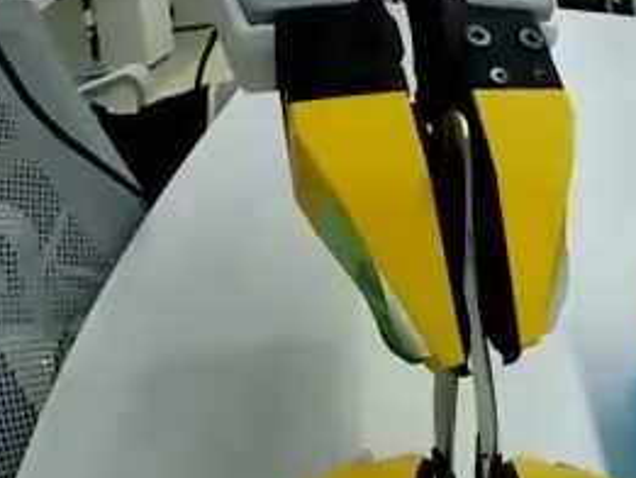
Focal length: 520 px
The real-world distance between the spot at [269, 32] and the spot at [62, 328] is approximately 221 mm.
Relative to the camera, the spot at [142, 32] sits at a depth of 3103 mm.
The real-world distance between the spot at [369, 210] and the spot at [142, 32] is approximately 3517 mm.
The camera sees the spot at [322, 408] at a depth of 179 mm.
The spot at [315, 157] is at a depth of 81 mm.
